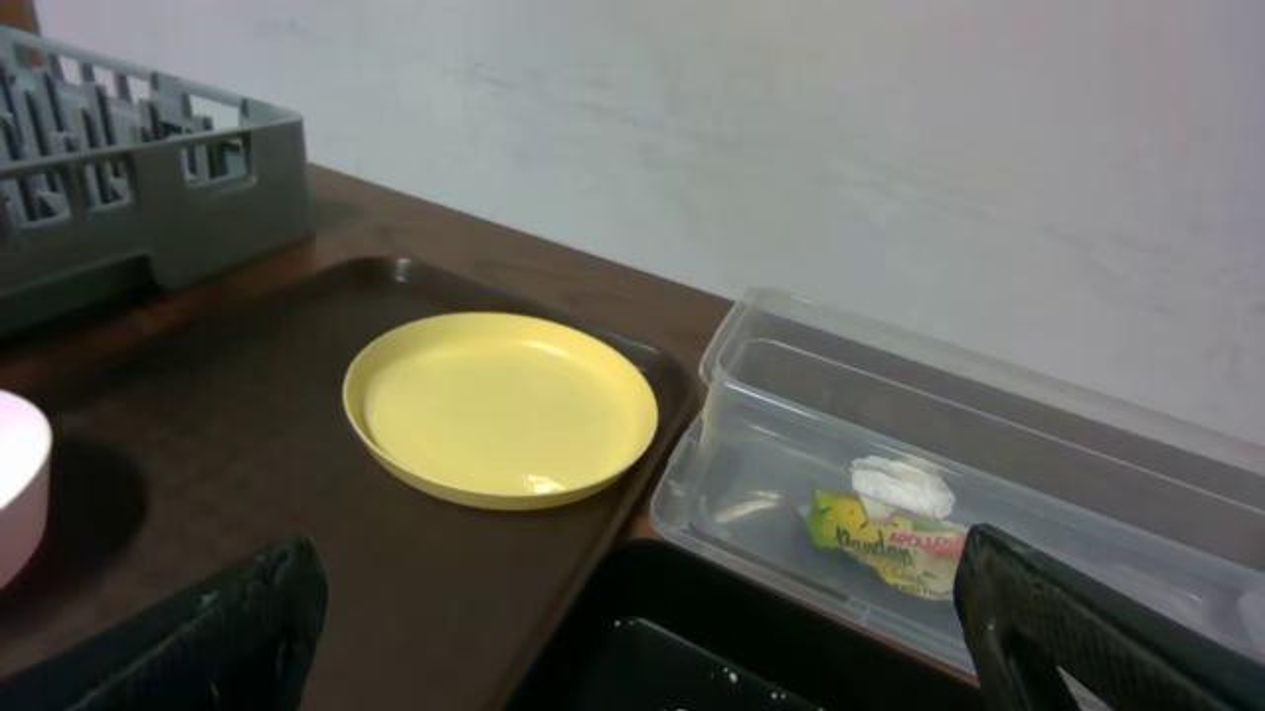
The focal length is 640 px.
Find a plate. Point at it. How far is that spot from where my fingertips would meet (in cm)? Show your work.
Where the fingertips would meet: at (625, 588), depth ~ 9.5 cm
Plate: at (503, 411), depth ~ 39.7 cm
Ahead = object depth - fingertip depth = 39.7 - 9.5 = 30.2 cm
Right of the fingertips ~ -7.6 cm
Down from the fingertips ~ 0.2 cm
Total distance = sqrt(ahead**2 + right**2 + down**2) = sqrt(30.2**2 + (-7.6)**2 + 0.2**2) = 31.1 cm
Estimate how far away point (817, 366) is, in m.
0.365
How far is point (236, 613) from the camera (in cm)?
7.8
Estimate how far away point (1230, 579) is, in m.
0.349
